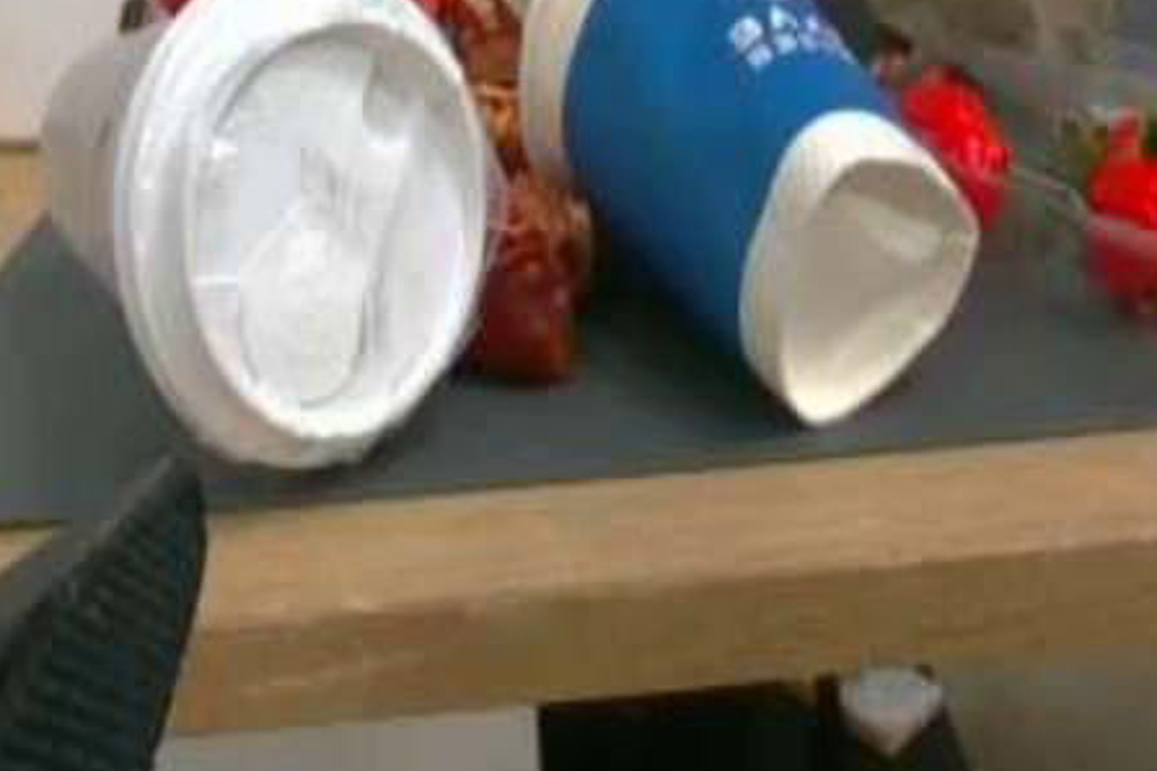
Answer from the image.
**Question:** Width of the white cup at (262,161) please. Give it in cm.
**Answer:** 7.9

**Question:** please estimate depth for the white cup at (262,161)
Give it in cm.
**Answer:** 25.0

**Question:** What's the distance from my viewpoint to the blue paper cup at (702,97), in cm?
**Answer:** 29.4

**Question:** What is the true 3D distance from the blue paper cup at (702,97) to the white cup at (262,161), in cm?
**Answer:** 10.2

